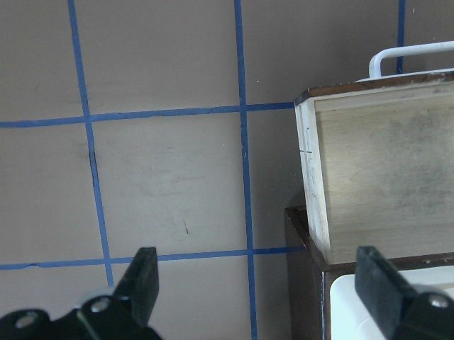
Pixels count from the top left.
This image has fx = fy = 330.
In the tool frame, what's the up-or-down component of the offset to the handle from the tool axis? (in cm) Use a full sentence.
In the eye-in-hand camera, the up/down gap between the gripper's aim and the handle is 12.8 cm up.
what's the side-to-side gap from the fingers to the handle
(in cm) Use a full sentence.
To be in line with the handle, the fingertips should slide 21.4 cm right.
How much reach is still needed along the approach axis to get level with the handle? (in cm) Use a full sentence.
The along-axis distance from the fingertips to the handle works out to 23.9 cm.
